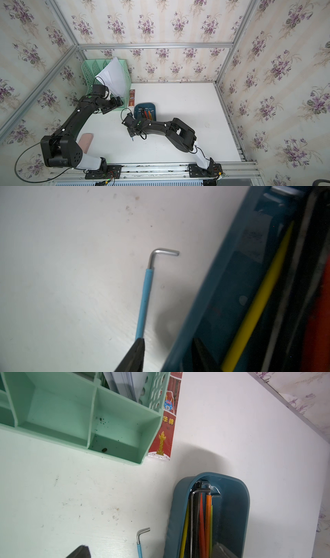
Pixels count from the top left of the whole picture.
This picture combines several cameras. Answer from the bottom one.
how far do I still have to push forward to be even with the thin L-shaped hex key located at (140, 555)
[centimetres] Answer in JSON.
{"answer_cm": 10.3}
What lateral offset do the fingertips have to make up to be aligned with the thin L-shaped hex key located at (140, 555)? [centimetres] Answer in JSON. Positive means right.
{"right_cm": -2.1}
